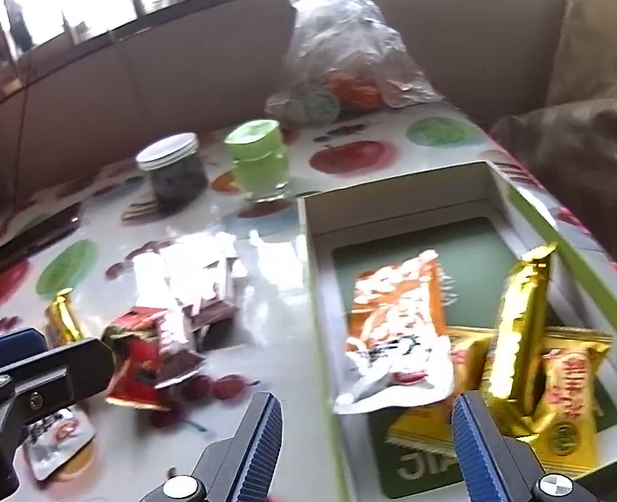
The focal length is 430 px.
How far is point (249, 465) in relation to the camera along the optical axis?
3.36 inches

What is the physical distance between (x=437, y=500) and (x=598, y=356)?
0.102m

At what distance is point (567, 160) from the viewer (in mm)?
534

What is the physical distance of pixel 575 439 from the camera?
14.0cm

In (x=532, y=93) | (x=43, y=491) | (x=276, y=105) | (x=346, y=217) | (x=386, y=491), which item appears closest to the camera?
(x=386, y=491)

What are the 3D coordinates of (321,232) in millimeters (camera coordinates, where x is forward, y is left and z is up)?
(328, -10, 14)

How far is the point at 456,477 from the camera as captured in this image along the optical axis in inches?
6.22

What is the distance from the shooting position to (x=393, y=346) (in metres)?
0.202

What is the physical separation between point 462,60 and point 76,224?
0.624m

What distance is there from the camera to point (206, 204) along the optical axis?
43.8 cm

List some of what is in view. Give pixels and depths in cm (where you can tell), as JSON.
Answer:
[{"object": "orange packet", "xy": [399, 304], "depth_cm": 23.1}, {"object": "shallow green box", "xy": [327, 304]}, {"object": "gold bar", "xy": [518, 332], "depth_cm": 18.1}]

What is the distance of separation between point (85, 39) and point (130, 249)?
18.83 inches

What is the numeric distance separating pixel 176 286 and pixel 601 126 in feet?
1.880

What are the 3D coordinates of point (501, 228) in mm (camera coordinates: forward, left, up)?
(286, -136, 18)

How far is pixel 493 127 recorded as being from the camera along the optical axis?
66.5 centimetres

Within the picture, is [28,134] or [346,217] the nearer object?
[346,217]

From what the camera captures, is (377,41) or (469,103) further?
(469,103)

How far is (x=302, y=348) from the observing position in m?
0.247
